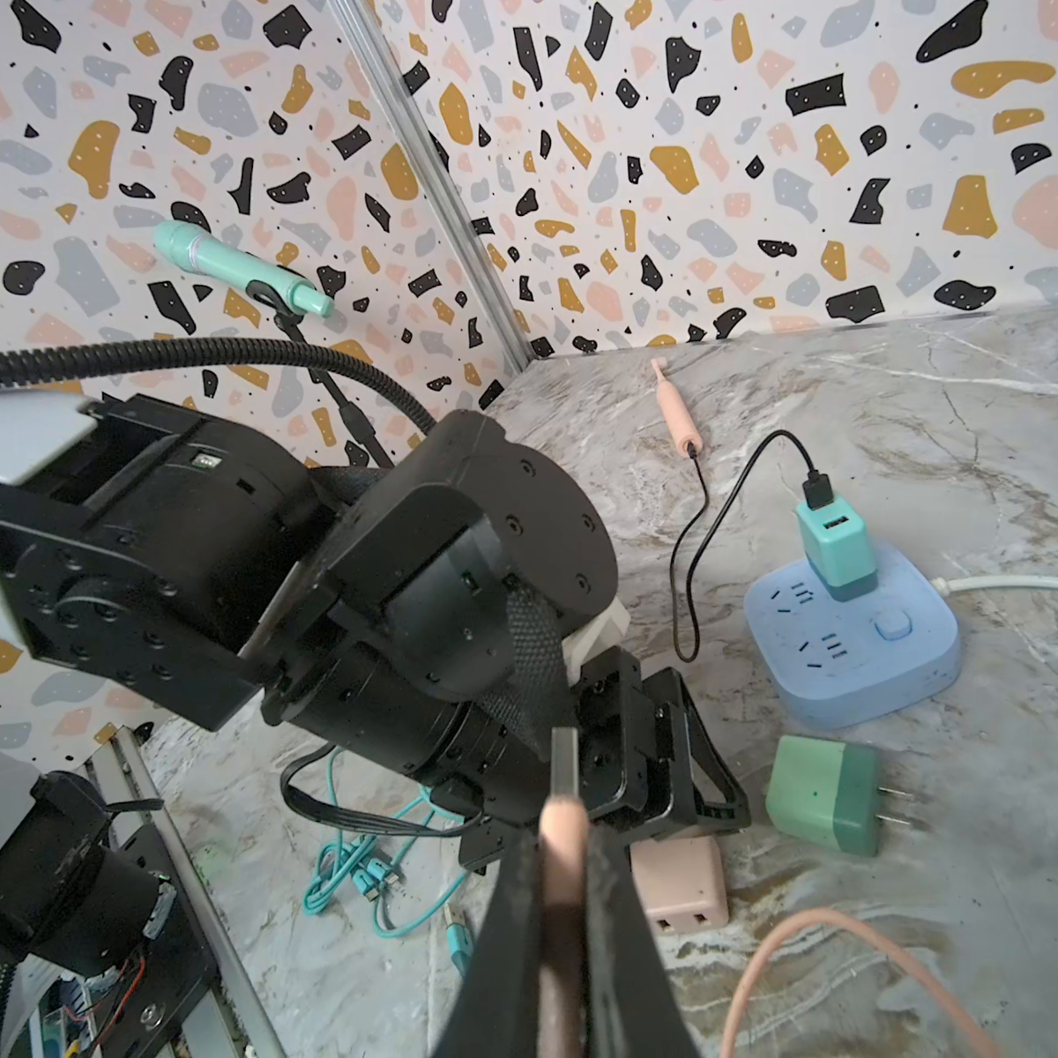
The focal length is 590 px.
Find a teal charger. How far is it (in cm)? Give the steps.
Location: (836, 540)
Edges: (824, 504), (854, 598)
Span in pixels = √((854 − 824)² + (598 − 504)²) = 99 px
Physical span ≈ 5.2 cm
Distance from the camera = focal length × physical span / span in pixels = 590 × 5.2 / 99 = 31.0 cm
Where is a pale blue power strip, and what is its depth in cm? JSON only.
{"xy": [854, 640], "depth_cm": 32.0}
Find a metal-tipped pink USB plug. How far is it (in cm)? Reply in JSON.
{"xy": [561, 759], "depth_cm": 10.8}
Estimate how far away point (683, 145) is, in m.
0.639
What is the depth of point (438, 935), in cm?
33.5
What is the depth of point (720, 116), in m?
0.598
